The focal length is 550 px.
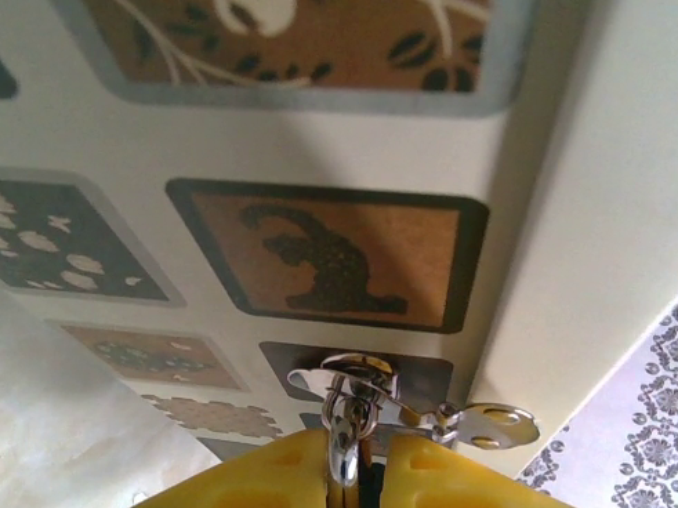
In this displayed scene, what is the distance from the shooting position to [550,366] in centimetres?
7.0

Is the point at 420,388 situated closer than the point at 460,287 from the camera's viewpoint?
No

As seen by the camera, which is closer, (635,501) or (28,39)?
(28,39)

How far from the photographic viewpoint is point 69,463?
0.525 ft

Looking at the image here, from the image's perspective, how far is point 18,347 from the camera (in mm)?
131

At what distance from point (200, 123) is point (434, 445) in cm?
6.1

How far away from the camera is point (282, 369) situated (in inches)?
3.61

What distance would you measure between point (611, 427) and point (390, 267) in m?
0.67

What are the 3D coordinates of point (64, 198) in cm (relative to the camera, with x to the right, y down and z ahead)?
(-3.1, -0.6, 6.3)

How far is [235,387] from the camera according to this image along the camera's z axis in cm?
10.5

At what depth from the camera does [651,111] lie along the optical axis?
39 mm

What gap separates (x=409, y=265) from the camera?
6.1 cm

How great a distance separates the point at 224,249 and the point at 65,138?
20 millimetres

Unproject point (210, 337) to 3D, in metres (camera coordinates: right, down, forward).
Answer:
(-0.021, 0.014, 0.088)

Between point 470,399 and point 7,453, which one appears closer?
point 470,399

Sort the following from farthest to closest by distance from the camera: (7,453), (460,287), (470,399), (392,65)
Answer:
1. (7,453)
2. (470,399)
3. (460,287)
4. (392,65)

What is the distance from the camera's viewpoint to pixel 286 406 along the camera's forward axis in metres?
0.11

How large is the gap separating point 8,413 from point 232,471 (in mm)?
88

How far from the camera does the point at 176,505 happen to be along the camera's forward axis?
2.62 inches

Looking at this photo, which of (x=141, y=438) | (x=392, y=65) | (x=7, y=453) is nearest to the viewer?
(x=392, y=65)

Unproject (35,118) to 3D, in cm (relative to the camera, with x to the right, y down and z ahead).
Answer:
(-2.9, -1.3, 5.3)

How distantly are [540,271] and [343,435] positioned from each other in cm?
3.7

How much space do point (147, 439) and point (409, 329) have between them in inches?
6.32
